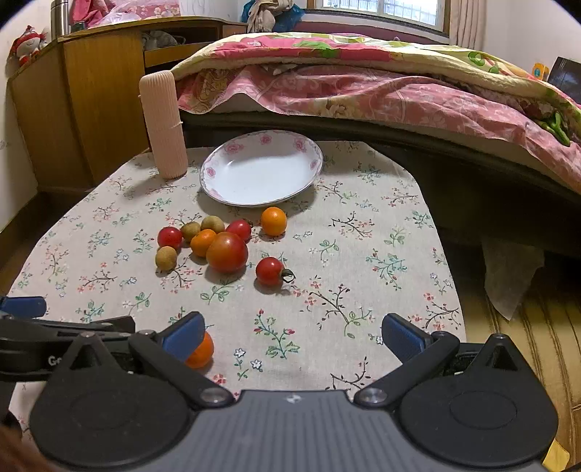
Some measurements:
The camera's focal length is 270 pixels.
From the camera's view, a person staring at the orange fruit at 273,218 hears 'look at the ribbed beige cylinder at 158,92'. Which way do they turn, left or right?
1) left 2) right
1
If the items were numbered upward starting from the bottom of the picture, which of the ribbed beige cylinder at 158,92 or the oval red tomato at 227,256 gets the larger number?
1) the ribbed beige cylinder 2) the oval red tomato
1
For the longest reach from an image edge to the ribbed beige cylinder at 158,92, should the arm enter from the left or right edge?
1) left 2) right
2
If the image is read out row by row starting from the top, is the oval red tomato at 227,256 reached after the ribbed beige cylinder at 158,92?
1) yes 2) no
1
